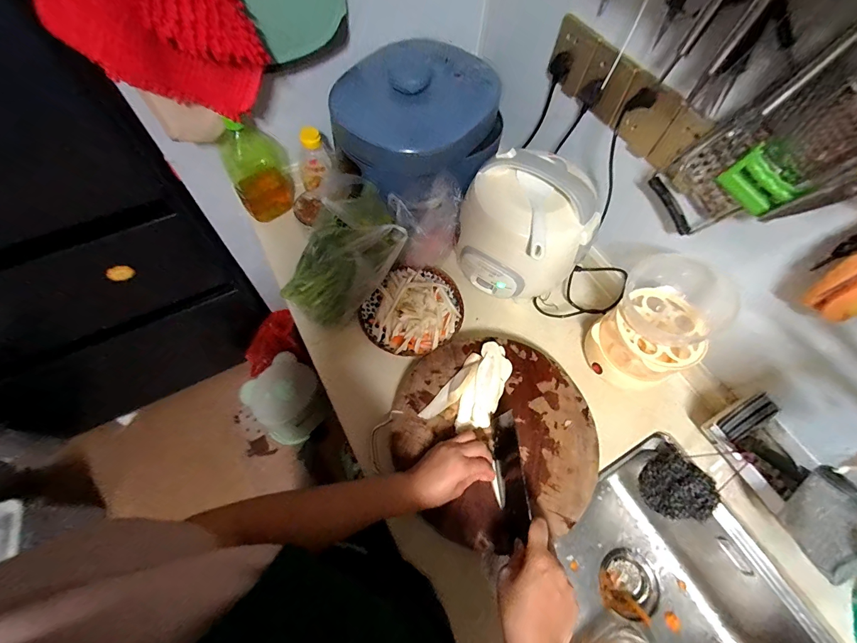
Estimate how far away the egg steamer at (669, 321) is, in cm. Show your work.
Opposite edges: (703, 262), (615, 385)
True size ≈ 25.4 cm
Apparent size = √((703 − 615)² + (385 − 262)²) = 151 px
Focal length ≈ 370 px
Distance = focal length × true size / apparent size = 370 × 25.4 / 151 = 62.2 cm
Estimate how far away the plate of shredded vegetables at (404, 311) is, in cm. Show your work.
Opposite edges: (357, 312), (463, 312)
True size ≈ 19.7 cm
Apparent size = 463 − 357 = 106 px
Distance = focal length × true size / apparent size = 370 × 19.7 / 106 = 68.8 cm
